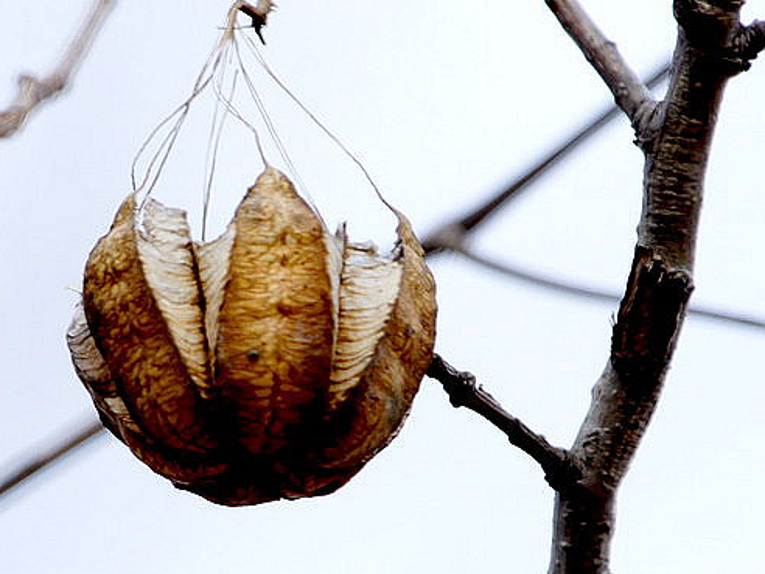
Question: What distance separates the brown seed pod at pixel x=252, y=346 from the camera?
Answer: 27.0 cm

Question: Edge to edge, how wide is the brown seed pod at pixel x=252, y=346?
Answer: 4.3 cm

